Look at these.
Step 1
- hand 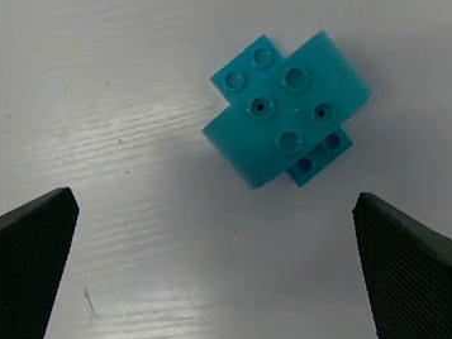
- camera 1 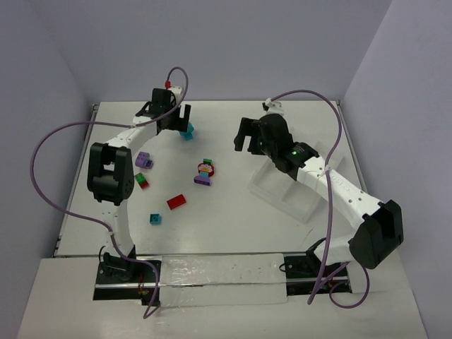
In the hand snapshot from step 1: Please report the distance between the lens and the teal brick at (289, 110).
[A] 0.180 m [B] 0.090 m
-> [A] 0.180 m
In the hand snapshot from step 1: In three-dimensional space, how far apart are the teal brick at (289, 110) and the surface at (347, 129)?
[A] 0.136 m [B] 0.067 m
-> [B] 0.067 m
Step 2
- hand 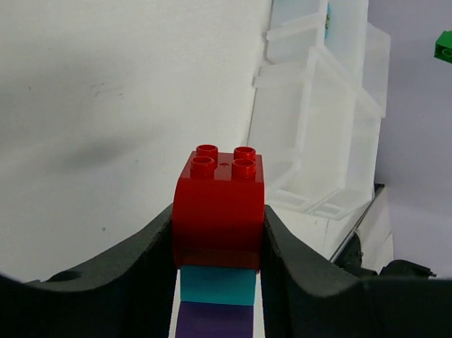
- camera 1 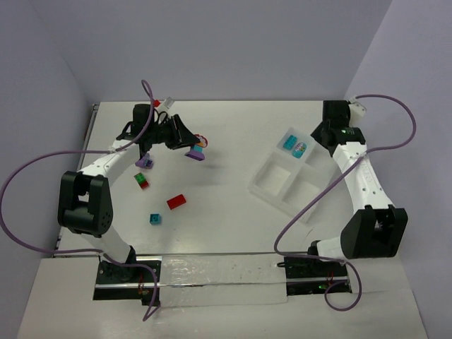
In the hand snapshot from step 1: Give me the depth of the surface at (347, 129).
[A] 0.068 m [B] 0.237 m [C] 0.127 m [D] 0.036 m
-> [B] 0.237 m
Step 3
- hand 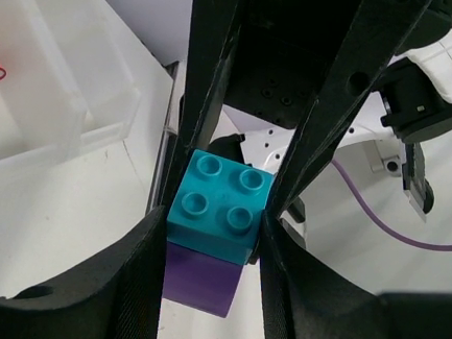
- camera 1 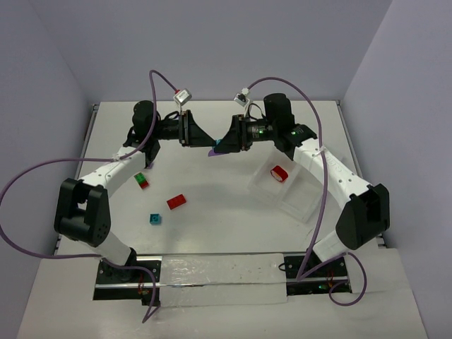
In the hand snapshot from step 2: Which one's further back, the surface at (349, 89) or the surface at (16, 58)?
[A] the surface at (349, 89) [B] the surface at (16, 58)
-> [A] the surface at (349, 89)
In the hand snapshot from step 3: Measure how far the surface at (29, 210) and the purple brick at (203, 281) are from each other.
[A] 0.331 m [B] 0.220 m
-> [A] 0.331 m
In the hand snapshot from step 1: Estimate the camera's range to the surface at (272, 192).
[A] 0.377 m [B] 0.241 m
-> [B] 0.241 m
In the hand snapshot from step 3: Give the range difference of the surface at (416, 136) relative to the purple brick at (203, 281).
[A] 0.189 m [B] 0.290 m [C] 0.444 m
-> [B] 0.290 m
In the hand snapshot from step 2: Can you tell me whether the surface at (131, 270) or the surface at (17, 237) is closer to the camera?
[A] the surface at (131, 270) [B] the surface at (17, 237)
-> [A] the surface at (131, 270)
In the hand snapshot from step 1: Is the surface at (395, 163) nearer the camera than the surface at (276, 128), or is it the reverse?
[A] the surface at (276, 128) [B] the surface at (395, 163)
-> [A] the surface at (276, 128)
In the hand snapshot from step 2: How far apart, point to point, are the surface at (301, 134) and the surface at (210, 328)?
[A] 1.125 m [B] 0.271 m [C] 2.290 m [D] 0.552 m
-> [B] 0.271 m
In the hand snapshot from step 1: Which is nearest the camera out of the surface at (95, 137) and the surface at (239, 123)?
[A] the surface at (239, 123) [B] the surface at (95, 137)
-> [A] the surface at (239, 123)
